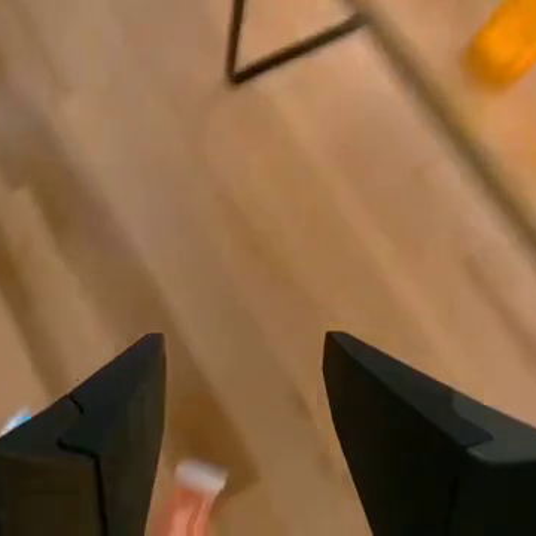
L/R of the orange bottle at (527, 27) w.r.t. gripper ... Right
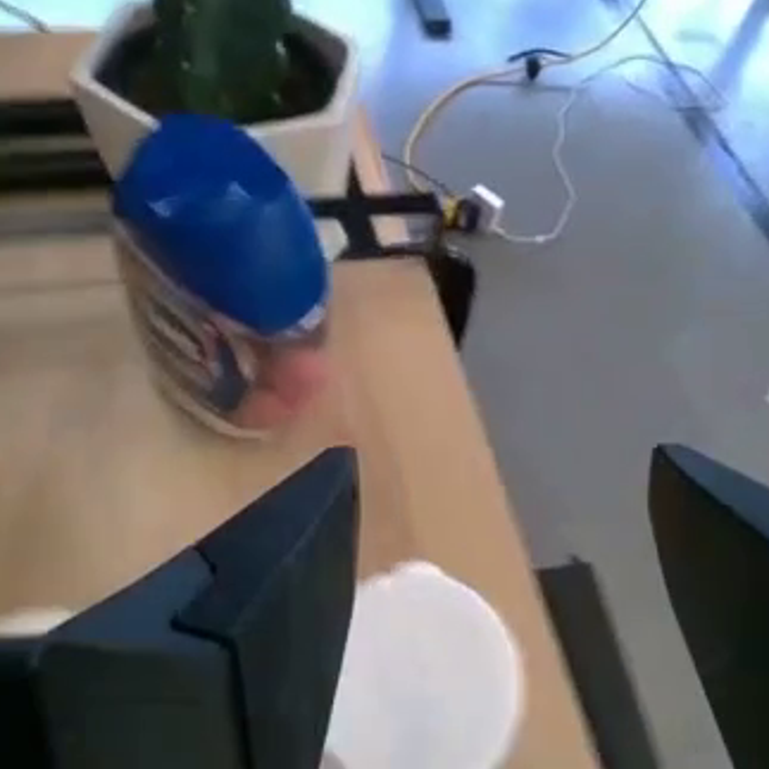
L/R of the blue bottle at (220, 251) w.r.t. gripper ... Left
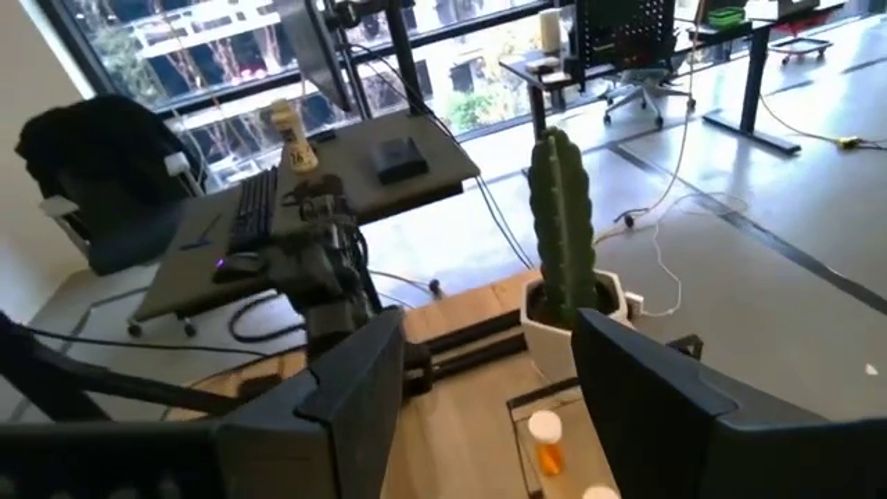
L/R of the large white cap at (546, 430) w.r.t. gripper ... Right
